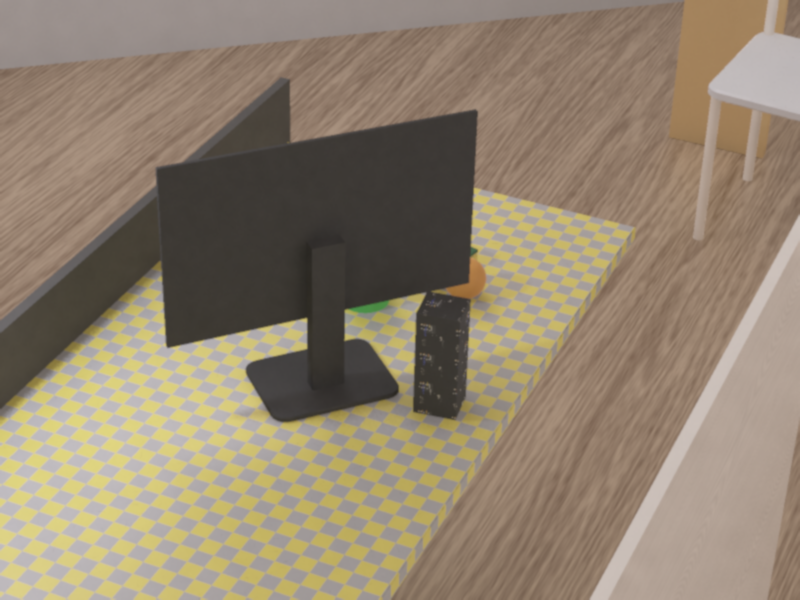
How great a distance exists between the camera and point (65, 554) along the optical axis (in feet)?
8.70

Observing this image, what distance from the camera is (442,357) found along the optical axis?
2876 mm

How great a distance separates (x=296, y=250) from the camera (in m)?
2.85

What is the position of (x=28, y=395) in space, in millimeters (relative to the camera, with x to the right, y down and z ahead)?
(-599, 154, 2966)

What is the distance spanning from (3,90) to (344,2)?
113.5 centimetres

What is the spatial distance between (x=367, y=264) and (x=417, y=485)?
368 mm

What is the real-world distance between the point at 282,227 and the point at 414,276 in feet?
0.87

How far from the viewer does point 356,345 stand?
3.09m

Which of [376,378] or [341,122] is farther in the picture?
[341,122]

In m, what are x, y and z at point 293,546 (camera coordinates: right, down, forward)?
(-0.155, 0.358, 2.677)

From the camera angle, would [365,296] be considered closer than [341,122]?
Yes

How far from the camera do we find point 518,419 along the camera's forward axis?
434.2 cm

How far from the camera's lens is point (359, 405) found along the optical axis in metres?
2.96

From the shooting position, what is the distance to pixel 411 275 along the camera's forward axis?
2.97 m

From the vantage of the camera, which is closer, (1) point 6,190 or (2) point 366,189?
(2) point 366,189

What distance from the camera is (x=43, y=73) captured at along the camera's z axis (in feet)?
18.96

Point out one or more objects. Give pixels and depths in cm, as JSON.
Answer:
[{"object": "box", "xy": [441, 355], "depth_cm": 287.4}]

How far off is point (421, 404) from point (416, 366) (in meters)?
0.07
